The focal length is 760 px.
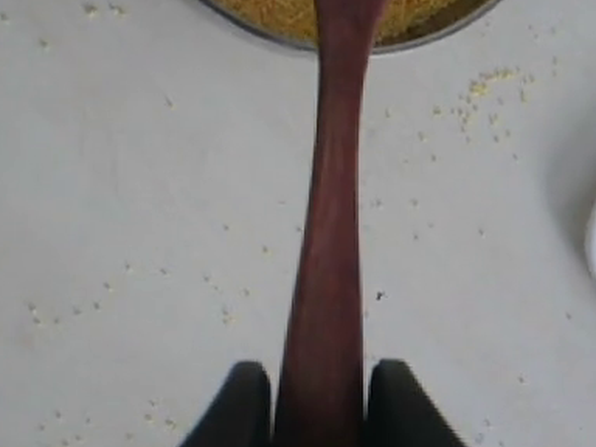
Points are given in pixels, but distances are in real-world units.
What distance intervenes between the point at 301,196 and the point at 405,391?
177 millimetres

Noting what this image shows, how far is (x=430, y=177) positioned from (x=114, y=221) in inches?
4.63

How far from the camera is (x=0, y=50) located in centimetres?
24.4

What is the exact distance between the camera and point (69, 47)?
0.817ft

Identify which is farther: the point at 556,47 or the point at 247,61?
the point at 556,47

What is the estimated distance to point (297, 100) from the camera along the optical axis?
27.2 cm

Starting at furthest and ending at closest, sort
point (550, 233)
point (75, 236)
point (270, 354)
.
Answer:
point (550, 233)
point (270, 354)
point (75, 236)

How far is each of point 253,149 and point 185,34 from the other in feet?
0.148

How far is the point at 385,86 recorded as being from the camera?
0.279 meters

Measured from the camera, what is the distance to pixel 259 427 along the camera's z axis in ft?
0.311

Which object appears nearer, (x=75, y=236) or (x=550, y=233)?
(x=75, y=236)

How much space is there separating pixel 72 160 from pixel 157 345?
7.0cm

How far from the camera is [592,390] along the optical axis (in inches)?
12.75

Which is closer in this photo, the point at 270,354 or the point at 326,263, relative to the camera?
the point at 326,263

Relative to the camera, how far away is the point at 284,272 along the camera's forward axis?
0.918 ft

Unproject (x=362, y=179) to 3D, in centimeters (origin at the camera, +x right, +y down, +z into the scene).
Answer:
(2.4, -1.6, 28.3)

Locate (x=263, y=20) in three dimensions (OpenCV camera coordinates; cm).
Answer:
(-1.0, -5.8, 21.8)

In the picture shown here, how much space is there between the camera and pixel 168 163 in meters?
0.263

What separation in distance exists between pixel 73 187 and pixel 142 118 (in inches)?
1.25

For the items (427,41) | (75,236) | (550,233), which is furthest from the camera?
(550,233)

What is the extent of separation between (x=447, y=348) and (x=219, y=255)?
100 millimetres

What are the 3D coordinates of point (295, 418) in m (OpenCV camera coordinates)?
(0.000, 0.025, 0.099)

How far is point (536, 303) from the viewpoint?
1.019ft
